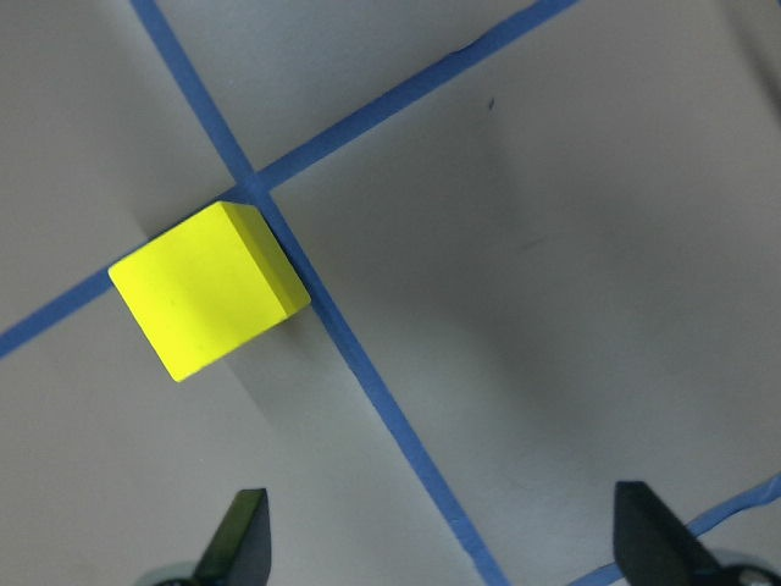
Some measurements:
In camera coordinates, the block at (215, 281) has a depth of 8.1 inches.
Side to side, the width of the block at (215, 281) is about 2.5 inches.
